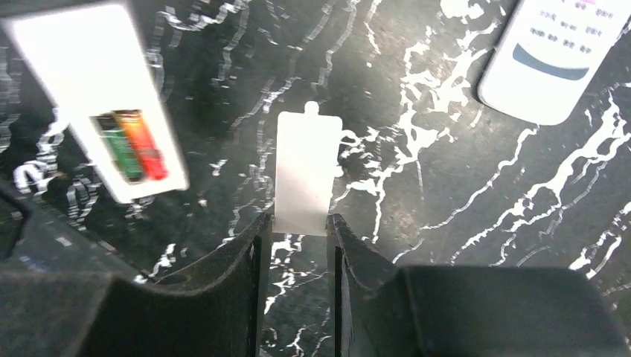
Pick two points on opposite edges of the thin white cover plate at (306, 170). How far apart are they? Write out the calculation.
Actual size ≈ 2.5 cm
Edges: (276, 167), (337, 170)
Size in pixels = √((337 - 276)² + (170 - 167)²) = 61 px
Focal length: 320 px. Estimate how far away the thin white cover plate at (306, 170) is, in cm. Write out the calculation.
Depth = focal length · actual size / size in pixels = 320 · 2.5 / 61 = 13.1 cm
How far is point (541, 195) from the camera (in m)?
0.225
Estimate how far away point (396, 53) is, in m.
0.209
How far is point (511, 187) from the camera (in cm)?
22.6
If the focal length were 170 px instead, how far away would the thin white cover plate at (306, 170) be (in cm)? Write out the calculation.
Depth = focal length · actual size / size in pixels = 170 · 2.5 / 61 = 7.0 cm
